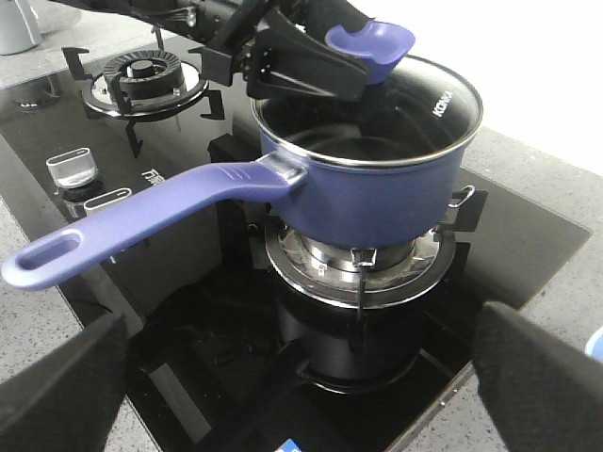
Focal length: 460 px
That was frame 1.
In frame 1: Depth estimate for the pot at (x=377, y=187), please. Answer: 302 mm.
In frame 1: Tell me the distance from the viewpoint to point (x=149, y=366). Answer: 350 mm.
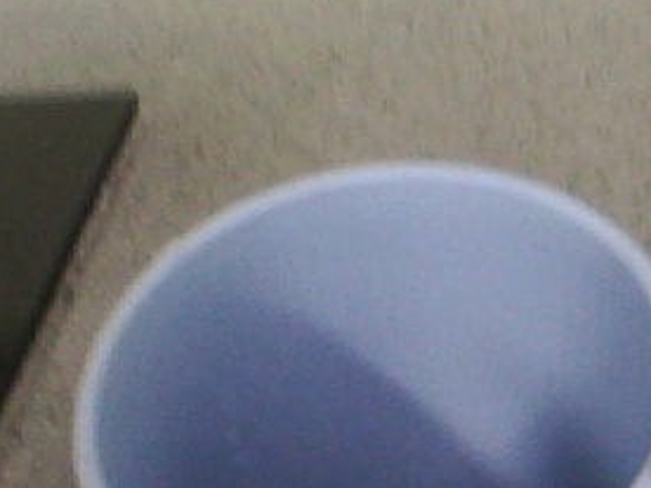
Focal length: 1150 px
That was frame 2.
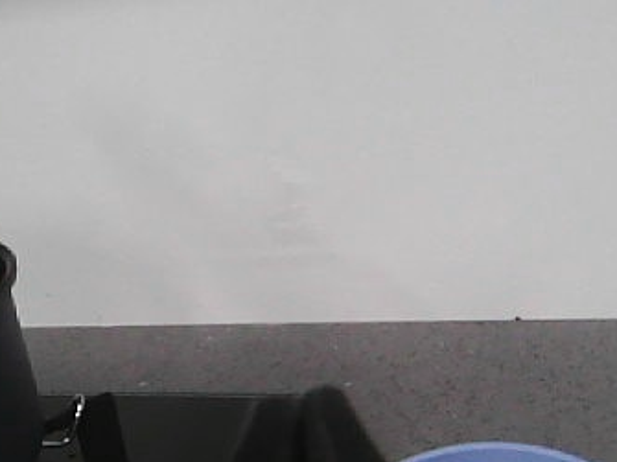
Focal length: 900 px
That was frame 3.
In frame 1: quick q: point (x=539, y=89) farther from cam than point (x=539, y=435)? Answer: Yes.
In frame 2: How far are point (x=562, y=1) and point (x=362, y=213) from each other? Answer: 269 mm.
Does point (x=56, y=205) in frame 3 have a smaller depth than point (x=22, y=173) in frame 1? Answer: No.
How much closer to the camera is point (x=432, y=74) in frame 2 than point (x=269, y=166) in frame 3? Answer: 170 mm.
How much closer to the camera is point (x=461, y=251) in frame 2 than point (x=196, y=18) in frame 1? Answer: 129 mm.
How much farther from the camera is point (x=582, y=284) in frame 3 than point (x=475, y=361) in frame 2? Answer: 367 mm.
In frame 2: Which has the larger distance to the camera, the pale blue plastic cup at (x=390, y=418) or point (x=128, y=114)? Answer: Point (x=128, y=114).
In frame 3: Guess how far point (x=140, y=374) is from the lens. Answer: 575 mm.
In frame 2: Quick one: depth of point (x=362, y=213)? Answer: 191 mm.
